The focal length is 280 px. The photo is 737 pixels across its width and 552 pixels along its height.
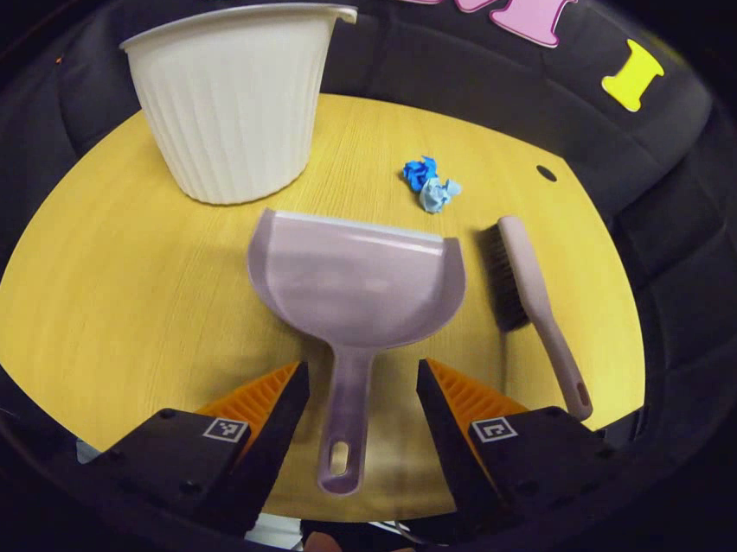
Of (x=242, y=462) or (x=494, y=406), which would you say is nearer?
(x=242, y=462)

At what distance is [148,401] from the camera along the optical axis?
0.135 m

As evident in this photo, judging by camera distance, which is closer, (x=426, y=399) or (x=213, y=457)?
(x=213, y=457)

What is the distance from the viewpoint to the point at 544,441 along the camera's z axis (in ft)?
0.188

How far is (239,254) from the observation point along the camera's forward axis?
0.204m

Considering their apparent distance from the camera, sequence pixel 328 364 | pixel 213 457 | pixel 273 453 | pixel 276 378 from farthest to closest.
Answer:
1. pixel 328 364
2. pixel 276 378
3. pixel 273 453
4. pixel 213 457

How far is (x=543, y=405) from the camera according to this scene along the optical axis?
18.0 cm

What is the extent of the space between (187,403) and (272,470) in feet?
0.375

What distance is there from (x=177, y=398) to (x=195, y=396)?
1.6cm

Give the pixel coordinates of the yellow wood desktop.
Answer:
(134, 299)

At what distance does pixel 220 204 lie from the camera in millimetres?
223

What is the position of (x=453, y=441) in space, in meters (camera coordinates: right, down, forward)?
(0.031, 0.068, 0.080)

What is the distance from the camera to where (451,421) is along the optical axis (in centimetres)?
8.9

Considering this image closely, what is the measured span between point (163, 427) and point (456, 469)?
10.1 centimetres

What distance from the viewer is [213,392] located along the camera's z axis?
15.2cm

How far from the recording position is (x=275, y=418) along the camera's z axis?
9.3 centimetres

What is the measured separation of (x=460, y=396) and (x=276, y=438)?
0.078m

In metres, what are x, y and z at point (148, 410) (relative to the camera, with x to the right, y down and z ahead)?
(-0.161, 0.116, 0.131)
